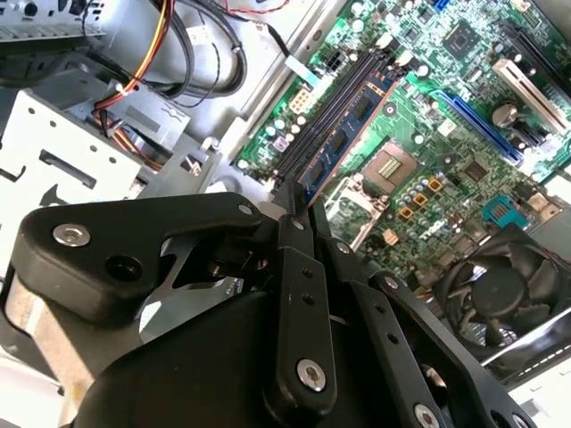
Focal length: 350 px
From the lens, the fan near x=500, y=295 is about 272 mm away.
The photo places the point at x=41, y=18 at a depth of 214 mm.
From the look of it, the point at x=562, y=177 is 321 mm from the camera.
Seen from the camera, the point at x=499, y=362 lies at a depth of 259 mm.
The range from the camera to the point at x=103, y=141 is 173 mm.
